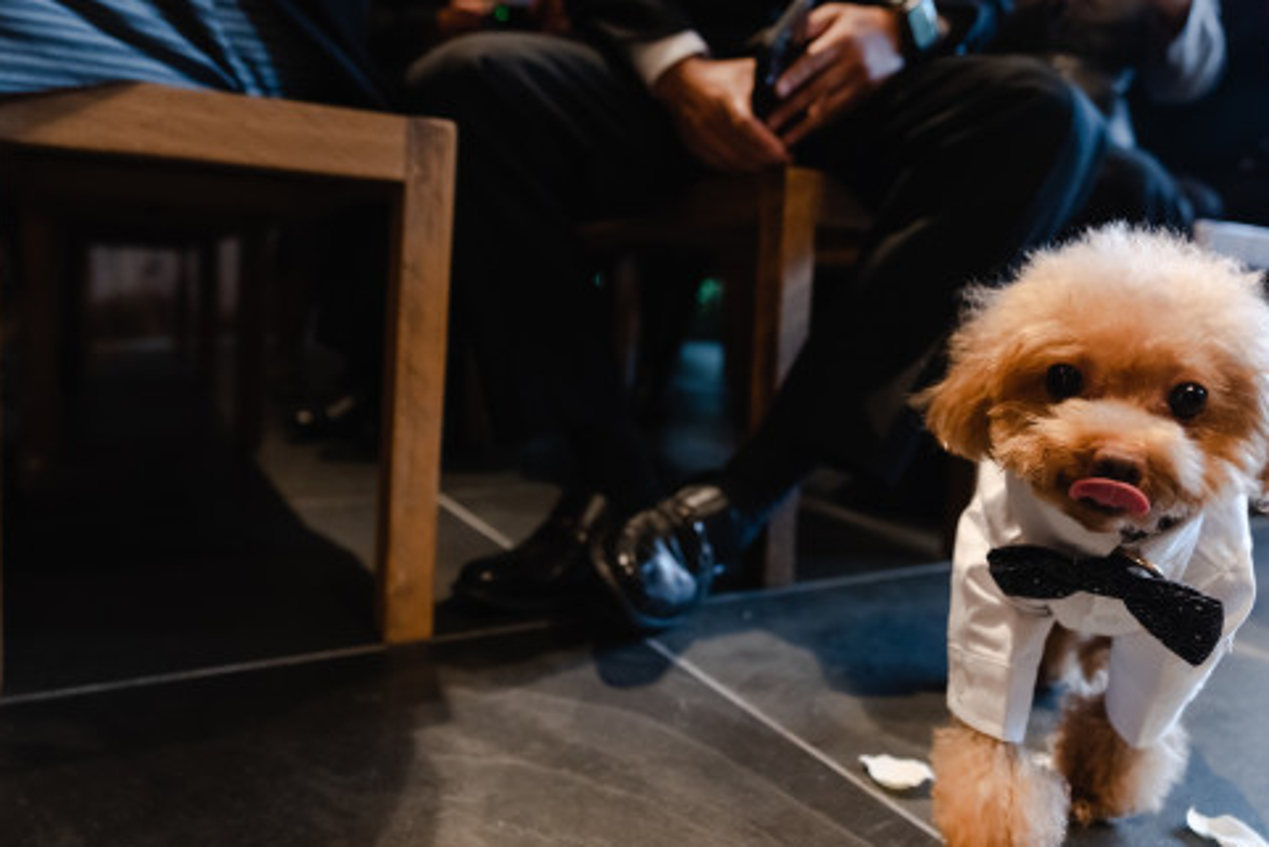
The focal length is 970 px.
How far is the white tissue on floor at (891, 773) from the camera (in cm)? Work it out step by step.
Opposite edges: (858, 762), (934, 775)
Physical size ≈ 5.9 cm
Apparent size = sqrt((934 - 858)^2 + (775 - 762)^2) = 77 px
Distance = focal length * physical size / apparent size = 970 * 5.9 / 77 = 74.3 cm
